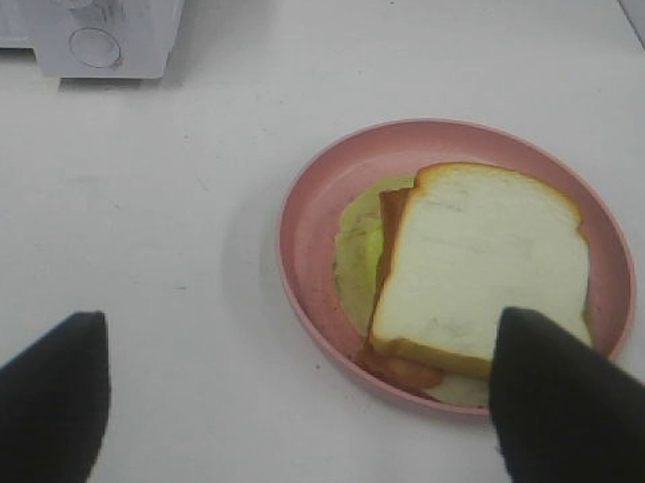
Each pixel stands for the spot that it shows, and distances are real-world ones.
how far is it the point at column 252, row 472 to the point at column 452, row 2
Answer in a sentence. I get 0.445 metres.
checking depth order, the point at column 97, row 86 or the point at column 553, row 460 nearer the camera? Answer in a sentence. The point at column 553, row 460 is nearer.
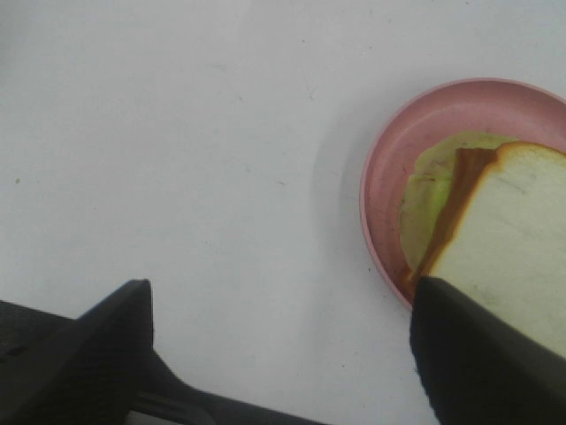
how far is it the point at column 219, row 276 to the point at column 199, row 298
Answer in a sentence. I get 0.022 metres.
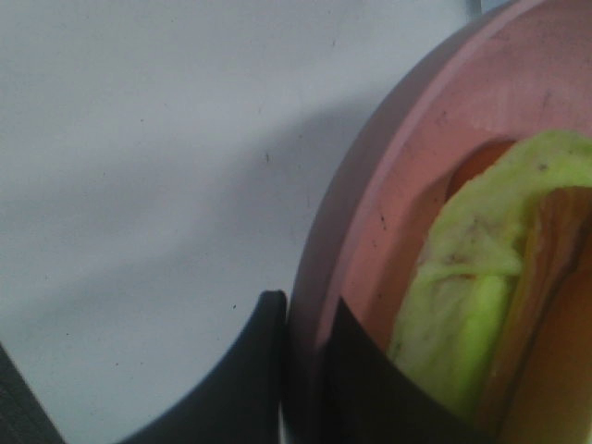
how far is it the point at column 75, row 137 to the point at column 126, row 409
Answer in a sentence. I get 0.157 metres.
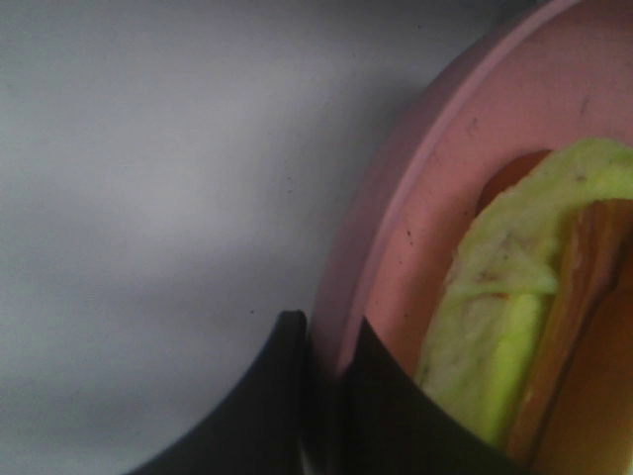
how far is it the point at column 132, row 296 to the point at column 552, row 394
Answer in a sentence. I get 0.152 metres.
